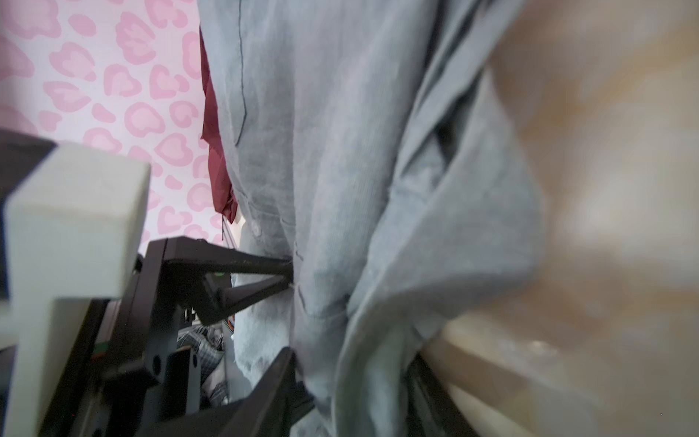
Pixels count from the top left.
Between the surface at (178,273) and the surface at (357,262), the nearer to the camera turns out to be the surface at (357,262).
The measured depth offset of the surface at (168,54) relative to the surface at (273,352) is 0.362 metres.
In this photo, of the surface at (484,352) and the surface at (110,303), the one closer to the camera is the surface at (484,352).
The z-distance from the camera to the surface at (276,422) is 0.069 metres.
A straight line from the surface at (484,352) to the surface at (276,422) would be 0.062 metres long.
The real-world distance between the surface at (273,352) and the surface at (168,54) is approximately 0.667 metres.
